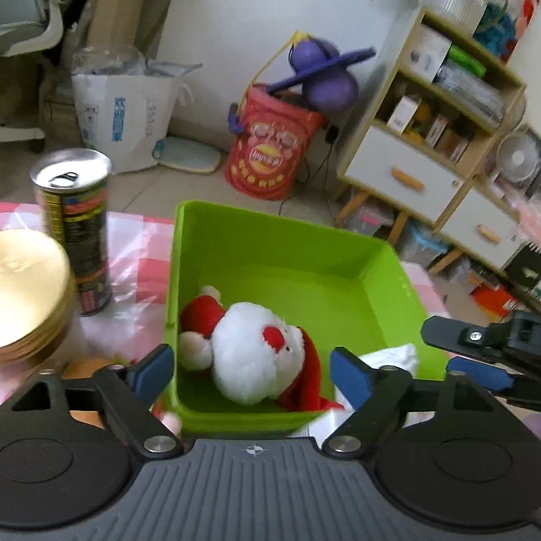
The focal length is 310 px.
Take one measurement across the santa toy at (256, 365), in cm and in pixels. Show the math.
Real span ≈ 6.6 cm
Opposite edges: (235, 402), (283, 321)
Span in the image = √((283 − 235)² + (402 − 321)²) = 94 px
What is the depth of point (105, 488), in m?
0.042
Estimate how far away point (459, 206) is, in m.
0.830
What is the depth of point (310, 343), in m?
0.244
